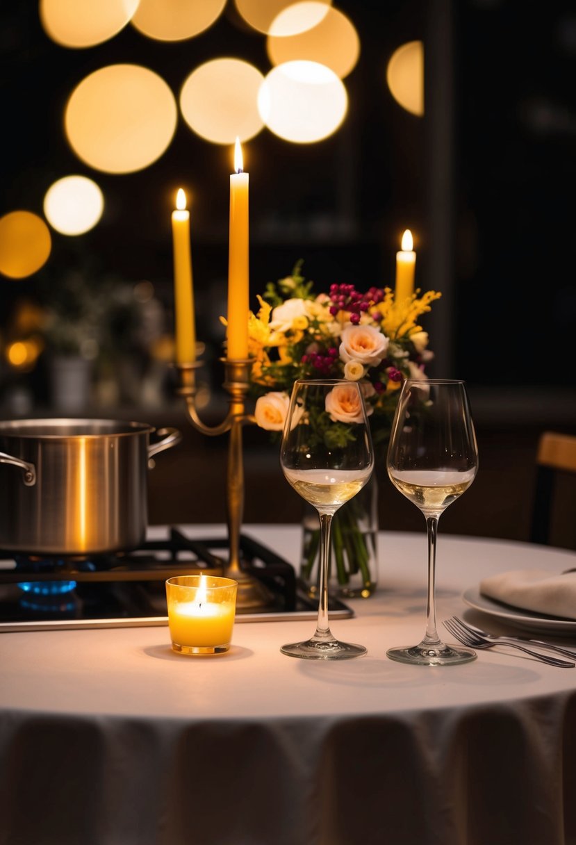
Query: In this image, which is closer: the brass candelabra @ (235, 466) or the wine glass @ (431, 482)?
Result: the wine glass
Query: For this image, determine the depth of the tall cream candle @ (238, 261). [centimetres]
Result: 143.3 centimetres
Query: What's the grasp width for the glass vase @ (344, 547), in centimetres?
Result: 7.0 centimetres
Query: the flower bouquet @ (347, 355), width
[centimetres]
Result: 15.1 centimetres
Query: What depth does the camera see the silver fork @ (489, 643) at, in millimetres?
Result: 1324 millimetres
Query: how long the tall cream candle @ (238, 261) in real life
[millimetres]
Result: 187 millimetres
